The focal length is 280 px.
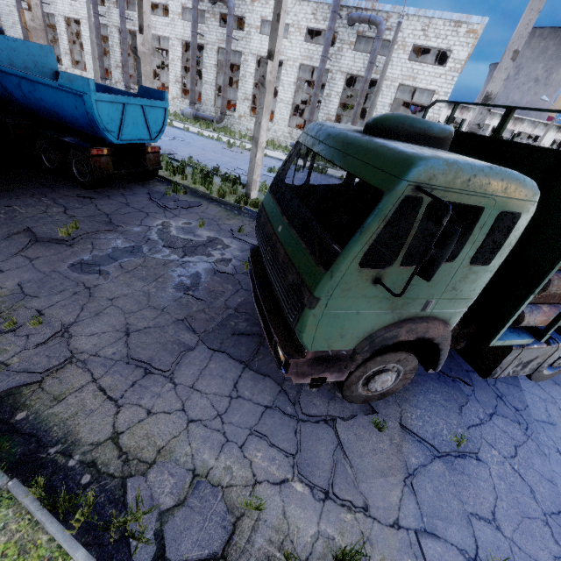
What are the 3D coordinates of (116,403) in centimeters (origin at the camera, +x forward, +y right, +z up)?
(380, -222, -167)

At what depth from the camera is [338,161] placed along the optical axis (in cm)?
321

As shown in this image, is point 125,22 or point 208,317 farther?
point 125,22

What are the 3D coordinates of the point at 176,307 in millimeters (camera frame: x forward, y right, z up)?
(5613, -2079, -535)

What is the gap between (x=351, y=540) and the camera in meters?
3.09

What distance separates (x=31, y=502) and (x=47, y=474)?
1.10 feet

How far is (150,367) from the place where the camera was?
436cm

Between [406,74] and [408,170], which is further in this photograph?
[406,74]

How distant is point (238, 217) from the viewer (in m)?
10.2

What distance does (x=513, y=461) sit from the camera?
169 inches

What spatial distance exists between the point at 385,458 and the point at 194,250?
626cm

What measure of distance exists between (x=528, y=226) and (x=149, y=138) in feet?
35.4

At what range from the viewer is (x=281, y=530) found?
3.03 meters

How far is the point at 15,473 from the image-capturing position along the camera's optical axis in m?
2.97

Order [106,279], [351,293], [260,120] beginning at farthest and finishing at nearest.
[260,120] → [106,279] → [351,293]

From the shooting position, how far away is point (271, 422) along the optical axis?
3977mm

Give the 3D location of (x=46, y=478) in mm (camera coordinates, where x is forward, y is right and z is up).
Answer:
(2996, -2505, -2111)

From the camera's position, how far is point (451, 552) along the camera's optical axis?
10.4 ft

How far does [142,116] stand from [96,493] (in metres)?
10.2

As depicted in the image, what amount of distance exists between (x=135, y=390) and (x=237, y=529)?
2196mm

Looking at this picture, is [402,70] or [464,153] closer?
[464,153]

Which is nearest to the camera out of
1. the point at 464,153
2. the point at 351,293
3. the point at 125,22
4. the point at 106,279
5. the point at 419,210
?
the point at 419,210

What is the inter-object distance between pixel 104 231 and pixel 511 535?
960 centimetres
